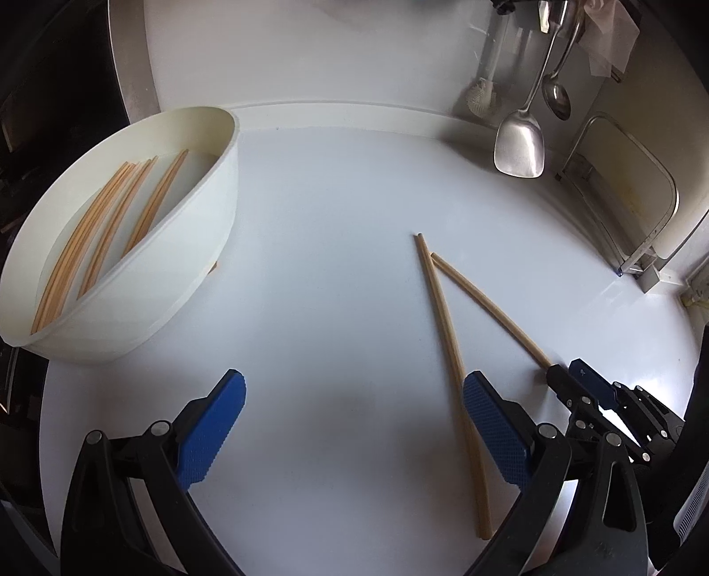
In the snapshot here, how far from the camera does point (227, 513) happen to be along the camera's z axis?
0.10m

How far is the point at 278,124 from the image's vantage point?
0.32m

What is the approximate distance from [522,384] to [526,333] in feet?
0.14

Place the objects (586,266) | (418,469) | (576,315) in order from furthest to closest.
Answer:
(586,266), (576,315), (418,469)

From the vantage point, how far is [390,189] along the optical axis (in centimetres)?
25.6

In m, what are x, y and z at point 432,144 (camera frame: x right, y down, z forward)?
(0.109, -0.211, 0.327)

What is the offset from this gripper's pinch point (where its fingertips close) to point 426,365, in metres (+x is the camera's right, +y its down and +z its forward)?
(0.046, 0.009, 0.035)

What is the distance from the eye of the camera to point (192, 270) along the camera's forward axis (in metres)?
0.15

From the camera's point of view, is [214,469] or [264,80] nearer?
[214,469]

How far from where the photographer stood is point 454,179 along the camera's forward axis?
282mm

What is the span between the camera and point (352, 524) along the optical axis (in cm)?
11.0

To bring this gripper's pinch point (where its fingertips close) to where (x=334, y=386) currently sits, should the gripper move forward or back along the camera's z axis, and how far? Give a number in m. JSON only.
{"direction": "forward", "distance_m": 0.023}

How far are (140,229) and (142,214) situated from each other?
27mm

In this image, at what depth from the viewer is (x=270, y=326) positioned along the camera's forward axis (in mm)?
170

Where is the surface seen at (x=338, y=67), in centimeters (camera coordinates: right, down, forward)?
(-2.0, -29.6, 26.0)

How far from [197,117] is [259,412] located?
28.6 centimetres

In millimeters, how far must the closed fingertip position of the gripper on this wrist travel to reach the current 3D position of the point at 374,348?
41

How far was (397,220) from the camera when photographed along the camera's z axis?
232 mm

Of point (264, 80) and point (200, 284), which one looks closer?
point (200, 284)

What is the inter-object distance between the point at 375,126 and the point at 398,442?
37.3cm

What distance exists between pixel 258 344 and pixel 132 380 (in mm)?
101

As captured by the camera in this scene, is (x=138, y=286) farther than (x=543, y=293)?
No

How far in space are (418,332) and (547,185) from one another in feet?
1.17

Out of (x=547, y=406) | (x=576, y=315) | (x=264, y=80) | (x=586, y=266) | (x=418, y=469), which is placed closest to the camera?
(x=418, y=469)

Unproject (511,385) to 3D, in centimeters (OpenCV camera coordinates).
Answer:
(11.0, 6.3, 16.0)

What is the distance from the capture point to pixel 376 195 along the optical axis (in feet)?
0.82

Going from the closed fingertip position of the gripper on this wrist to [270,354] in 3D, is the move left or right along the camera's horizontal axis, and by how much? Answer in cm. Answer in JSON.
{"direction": "left", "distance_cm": 5.2}
